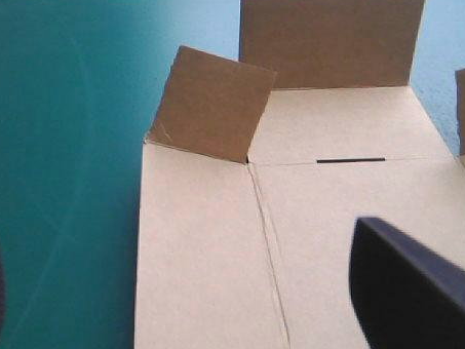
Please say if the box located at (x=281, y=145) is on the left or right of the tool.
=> right
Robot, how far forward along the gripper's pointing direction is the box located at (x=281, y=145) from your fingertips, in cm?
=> 34
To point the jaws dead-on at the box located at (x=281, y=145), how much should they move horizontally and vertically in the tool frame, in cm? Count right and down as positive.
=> 11, 11
